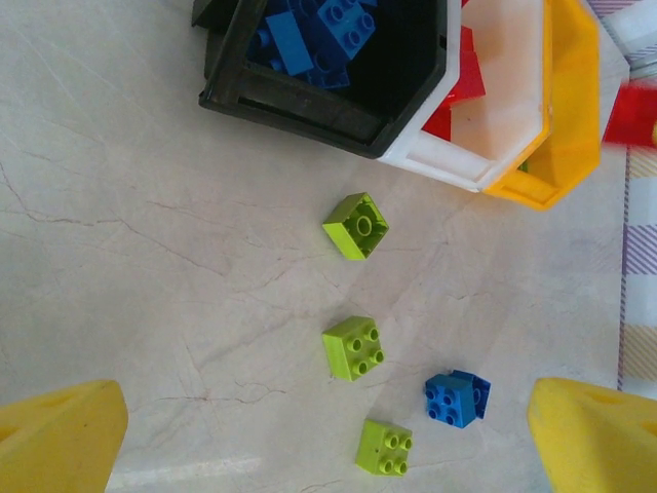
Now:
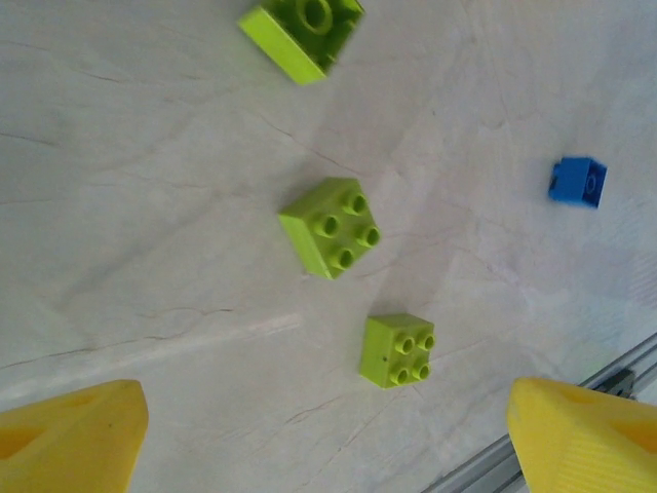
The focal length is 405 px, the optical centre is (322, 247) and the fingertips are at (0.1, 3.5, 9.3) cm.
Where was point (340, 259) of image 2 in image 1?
[359, 368]
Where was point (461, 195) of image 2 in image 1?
[435, 341]
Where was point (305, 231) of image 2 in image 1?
[341, 346]
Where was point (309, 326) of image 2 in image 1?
[328, 416]
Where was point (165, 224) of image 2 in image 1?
[262, 328]
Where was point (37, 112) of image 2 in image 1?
[220, 258]
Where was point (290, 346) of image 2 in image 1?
[314, 429]
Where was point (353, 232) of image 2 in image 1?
[368, 352]
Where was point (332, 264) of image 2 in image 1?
[353, 371]
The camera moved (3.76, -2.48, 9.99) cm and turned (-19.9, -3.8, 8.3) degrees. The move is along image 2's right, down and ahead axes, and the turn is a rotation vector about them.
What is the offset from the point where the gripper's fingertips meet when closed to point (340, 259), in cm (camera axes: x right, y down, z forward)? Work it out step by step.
Same point in image 1: (359, 368)
Lens distortion: small
Without the rotation = (359, 368) rotated by (19.9, 3.8, -8.3) degrees = (391, 216)
Disparity in x = 391 - 340 = 51 px
Pixels from centre = 391 - 322 = 69 px
Depth = (focal length * move right - pixels from centre * move ahead) / disparity = (405 * 3.76 - 69 * 9.99) / 51 = (1522.8 - 689.31) / 51 = 833.49 / 51 = 16.3 cm
Right of the camera = (x - centre x) * depth / focal length = (340 - 322) * 16.3 / 405 = 0.7 cm
Down from the camera = (y - centre y) * depth / focal length = (259 - 247) * 16.3 / 405 = 0.5 cm
Offset = (right, down, depth) - fingertips = (0.7, 0.5, 16.3) - (0.1, 3.5, 9.3) = (0.6, -3.0, 7.0) cm
Would the fingertips close on that exact spot? no
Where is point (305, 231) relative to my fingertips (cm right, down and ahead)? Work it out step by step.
Same point in image 1: (341, 346)
Lens distortion: small
Without the rotation = (341, 346) rotated by (19.9, 3.8, -8.3) degrees = (371, 198)
Disparity in x = 371 - 305 = 66 px
Pixels from centre = 371 - 322 = 49 px
Depth = (focal length * move right - pixels from centre * move ahead) / disparity = (405 * 3.76 - 49 * 9.99) / 66 = (1522.8 - 489.51) / 66 = 1033.29 / 66 = 15.7 cm
Right of the camera = (x - centre x) * depth / focal length = (305 - 322) * 15.7 / 405 = -0.7 cm
Down from the camera = (y - centre y) * depth / focal length = (231 - 247) * 15.7 / 405 = -0.6 cm
Offset = (right, down, depth) - fingertips = (-0.7, -0.6, 15.7) - (0.1, 3.5, 9.3) = (-0.8, -4.1, 6.4) cm
Would the fingertips close on that exact spot? no
